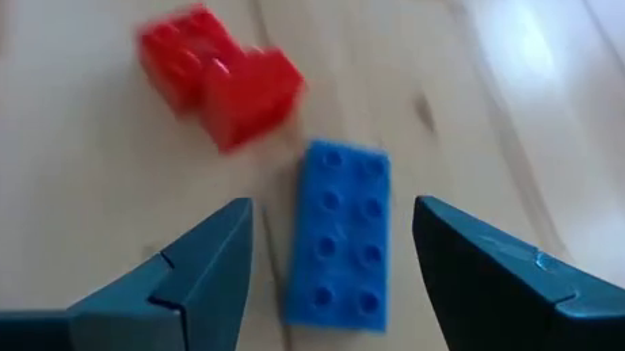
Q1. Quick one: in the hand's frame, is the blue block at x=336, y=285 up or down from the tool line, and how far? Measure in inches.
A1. Down 1.6 inches

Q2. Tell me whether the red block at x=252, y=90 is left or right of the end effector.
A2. Left

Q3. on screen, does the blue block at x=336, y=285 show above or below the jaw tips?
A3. Below

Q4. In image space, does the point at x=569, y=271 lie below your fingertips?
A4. Yes

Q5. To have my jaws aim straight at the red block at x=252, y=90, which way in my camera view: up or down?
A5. Up

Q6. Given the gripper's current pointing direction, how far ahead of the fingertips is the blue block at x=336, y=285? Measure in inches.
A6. Around 1.0 inches

